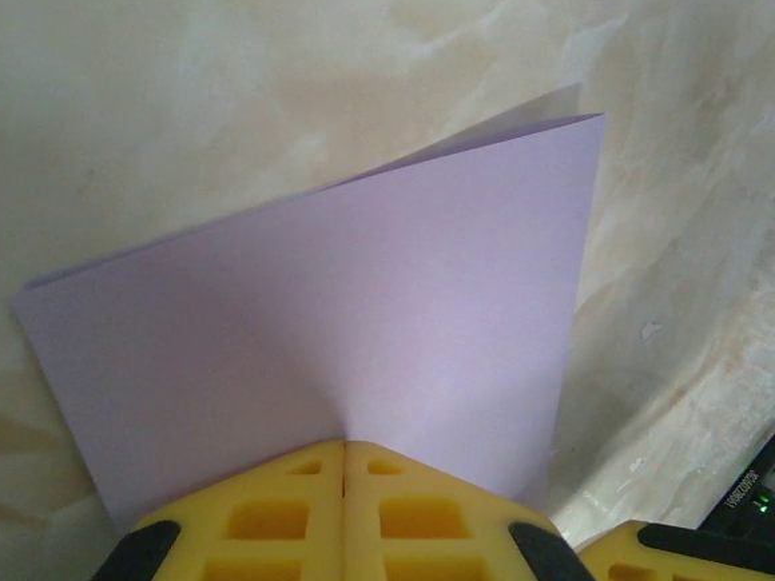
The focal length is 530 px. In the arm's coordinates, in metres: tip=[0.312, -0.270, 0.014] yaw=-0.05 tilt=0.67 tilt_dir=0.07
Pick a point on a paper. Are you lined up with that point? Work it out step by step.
Paper: at (388, 307)
Where the gripper would land if it went straight down: (338, 463)
Gap right in the picture ≈ 0.010 m
Gap up in the picture ≈ 0.029 m
Picture right, in the arm's axes = (cos(yaw), sin(yaw)) = (cos(-0.05), sin(-0.05)) = (0.999, -0.050)
Picture up, in the arm's axes = (-sin(yaw), cos(yaw)) = (0.050, 0.999)
Move = gap right · picture right + gap up · picture up = 0.010 · (0.999, -0.050) + 0.029 · (0.050, 0.999) = (0.011, 0.028) m
New position = tip + move = (0.312, -0.270) + (0.011, 0.028) = (0.323, -0.242) m
Distance to move = √(0.011² + 0.028²) = 0.030 m
Lined up (within 0.02 m)? 0.030 ≥ 0.02, so no
